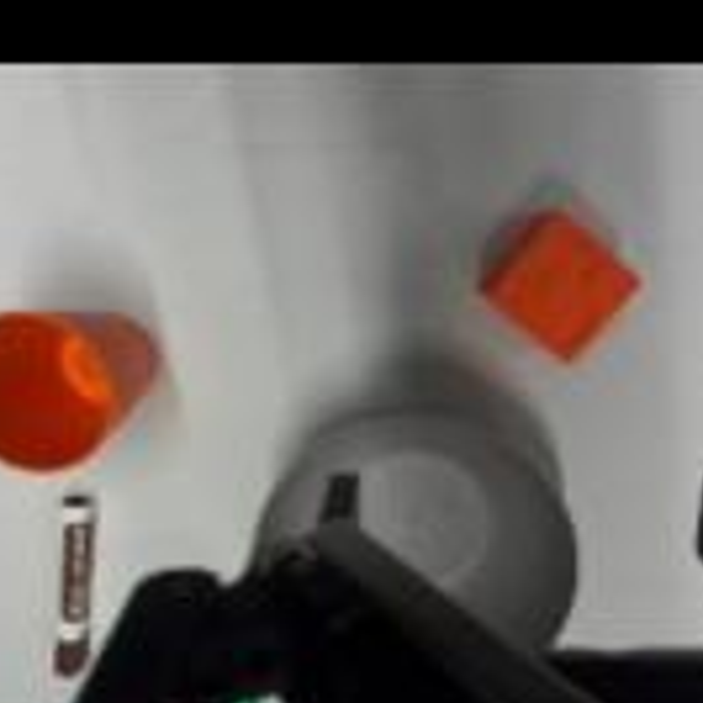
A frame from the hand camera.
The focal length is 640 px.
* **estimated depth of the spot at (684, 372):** 36.0cm
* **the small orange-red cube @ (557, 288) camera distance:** 31.2cm
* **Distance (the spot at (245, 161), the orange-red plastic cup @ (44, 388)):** 17.0cm
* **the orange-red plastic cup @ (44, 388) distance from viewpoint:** 37.5cm
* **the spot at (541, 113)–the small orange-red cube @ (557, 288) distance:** 10.3cm
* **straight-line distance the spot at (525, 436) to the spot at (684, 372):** 9.9cm
